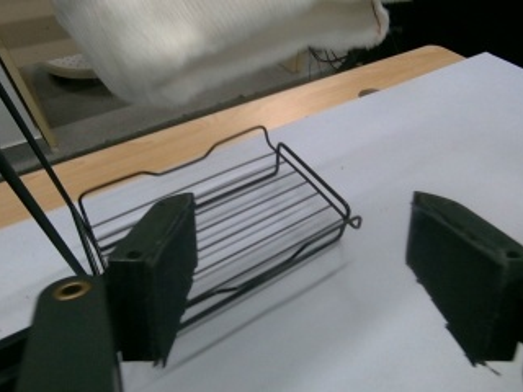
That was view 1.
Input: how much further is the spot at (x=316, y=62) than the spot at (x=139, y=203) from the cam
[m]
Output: 1.478
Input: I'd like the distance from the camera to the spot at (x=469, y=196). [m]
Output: 0.377
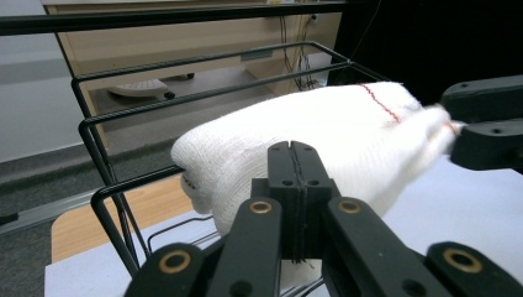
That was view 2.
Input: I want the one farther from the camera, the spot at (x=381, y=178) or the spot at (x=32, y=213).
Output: spot at (x=32, y=213)
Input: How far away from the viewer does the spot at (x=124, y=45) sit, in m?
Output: 1.160
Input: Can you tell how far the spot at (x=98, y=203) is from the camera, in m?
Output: 0.101
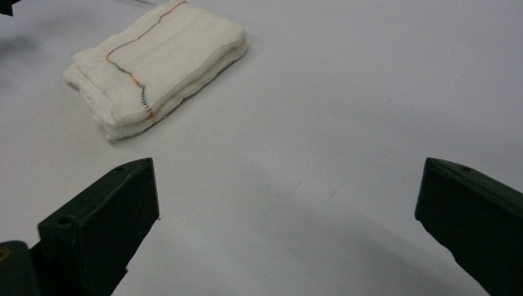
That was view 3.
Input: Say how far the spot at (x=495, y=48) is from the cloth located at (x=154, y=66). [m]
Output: 0.241
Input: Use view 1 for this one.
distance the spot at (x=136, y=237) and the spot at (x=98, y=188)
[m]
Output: 0.363
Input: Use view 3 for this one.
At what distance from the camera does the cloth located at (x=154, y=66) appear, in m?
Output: 0.213
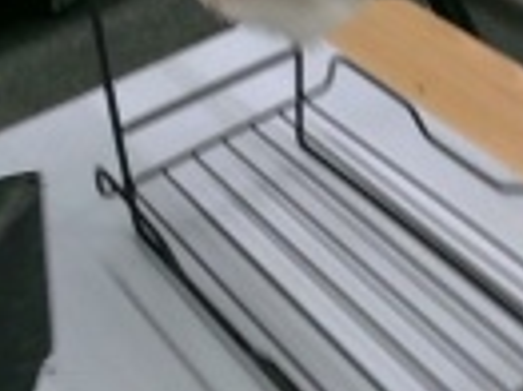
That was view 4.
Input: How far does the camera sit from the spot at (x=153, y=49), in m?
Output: 1.676
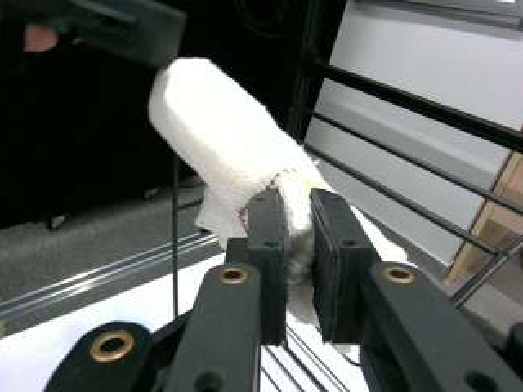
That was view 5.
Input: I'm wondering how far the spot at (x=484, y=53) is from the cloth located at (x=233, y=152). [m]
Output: 1.255
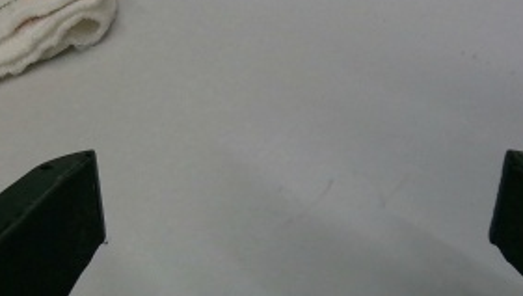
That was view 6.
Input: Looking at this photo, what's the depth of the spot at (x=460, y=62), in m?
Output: 0.161
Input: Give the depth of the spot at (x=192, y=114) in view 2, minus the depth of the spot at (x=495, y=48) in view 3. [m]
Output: 1.488
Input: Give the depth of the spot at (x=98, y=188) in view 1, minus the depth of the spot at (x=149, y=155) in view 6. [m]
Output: 0.239
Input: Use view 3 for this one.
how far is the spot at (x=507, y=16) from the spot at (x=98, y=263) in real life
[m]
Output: 0.275
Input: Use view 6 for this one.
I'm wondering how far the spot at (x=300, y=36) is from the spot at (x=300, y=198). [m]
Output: 0.082
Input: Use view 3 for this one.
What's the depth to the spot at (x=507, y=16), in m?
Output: 0.189
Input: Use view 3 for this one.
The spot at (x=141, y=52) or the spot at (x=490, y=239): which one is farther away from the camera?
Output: spot at (x=141, y=52)
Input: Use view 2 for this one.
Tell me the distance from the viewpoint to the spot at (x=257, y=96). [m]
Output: 1.884
